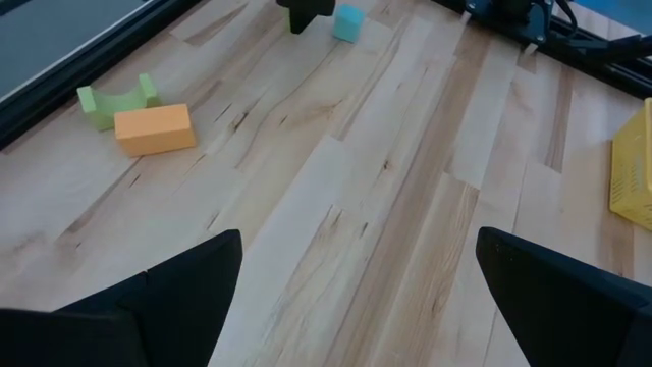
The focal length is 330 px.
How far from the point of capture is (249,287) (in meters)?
0.267

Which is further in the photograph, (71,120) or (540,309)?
(71,120)

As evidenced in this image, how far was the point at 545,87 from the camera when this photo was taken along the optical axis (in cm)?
45.9

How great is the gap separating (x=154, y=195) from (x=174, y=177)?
0.023 meters

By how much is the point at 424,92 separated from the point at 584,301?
14.85 inches

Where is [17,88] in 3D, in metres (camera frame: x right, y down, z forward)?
(-0.286, -0.091, 0.301)

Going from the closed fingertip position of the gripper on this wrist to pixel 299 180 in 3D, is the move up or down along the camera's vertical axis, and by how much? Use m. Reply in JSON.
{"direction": "up", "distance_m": 0.025}

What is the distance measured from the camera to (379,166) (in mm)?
346

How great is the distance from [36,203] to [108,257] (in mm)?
79

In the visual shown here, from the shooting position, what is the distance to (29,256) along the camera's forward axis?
24.9cm

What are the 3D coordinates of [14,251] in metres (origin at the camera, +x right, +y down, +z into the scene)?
(-0.239, 0.049, 0.249)

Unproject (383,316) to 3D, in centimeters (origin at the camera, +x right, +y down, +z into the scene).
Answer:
(4.5, 10.8, 27.5)

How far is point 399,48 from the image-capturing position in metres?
0.441

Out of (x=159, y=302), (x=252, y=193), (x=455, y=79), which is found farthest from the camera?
(x=455, y=79)

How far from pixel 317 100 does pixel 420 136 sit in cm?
12.4

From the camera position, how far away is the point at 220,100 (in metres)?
0.349

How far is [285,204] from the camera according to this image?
1.008 feet

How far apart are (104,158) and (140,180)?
0.133ft

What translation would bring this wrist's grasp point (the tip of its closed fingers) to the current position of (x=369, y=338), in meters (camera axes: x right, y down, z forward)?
(0.022, 0.103, 0.155)

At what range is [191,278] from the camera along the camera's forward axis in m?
0.075

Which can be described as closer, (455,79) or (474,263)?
(474,263)

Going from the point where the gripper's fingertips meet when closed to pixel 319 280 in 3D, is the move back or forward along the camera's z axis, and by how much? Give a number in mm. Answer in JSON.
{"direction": "forward", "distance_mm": 170}

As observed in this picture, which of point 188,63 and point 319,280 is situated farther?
point 188,63

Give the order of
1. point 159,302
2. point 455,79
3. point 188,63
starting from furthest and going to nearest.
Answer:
point 455,79, point 188,63, point 159,302

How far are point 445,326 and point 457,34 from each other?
1.333 feet

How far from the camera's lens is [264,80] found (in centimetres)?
37.4

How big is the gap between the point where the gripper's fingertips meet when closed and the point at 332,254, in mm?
188
